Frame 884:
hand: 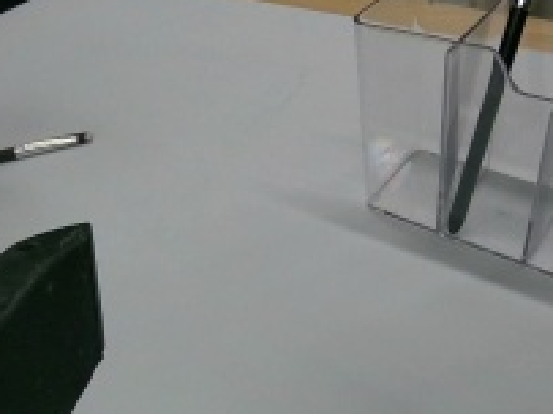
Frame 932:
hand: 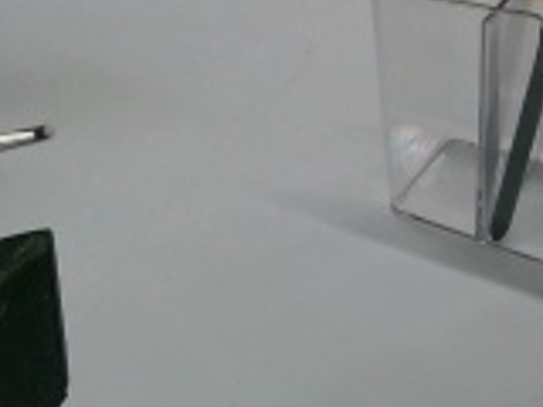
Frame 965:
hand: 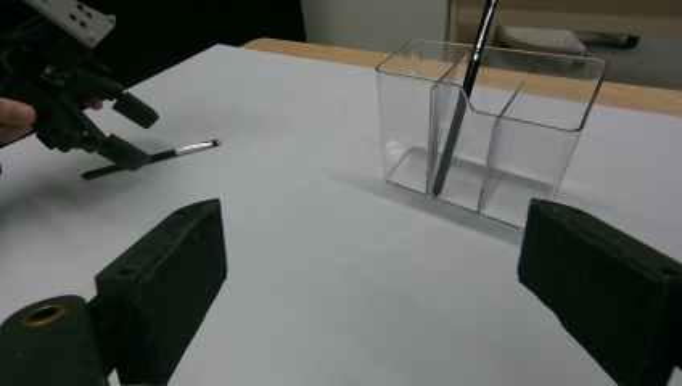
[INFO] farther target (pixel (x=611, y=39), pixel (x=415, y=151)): pixel (x=611, y=39)
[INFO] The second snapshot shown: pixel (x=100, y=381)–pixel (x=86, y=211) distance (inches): 3.9
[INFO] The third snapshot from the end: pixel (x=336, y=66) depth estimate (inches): 16.6
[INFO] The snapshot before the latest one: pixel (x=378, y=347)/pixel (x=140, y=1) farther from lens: pixel (x=140, y=1)
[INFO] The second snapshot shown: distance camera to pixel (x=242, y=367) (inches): 10.2
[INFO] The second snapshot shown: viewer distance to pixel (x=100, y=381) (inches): 10.5
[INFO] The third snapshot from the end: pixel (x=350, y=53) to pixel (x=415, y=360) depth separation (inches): 7.9
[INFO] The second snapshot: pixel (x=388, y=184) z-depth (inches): 11.8
